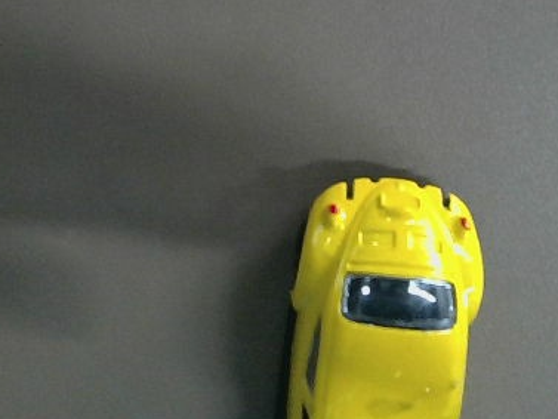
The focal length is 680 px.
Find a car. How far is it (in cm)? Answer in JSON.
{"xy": [388, 279], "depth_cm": 15.8}
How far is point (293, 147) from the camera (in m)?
0.180
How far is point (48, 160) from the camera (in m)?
0.178
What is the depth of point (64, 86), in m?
0.174
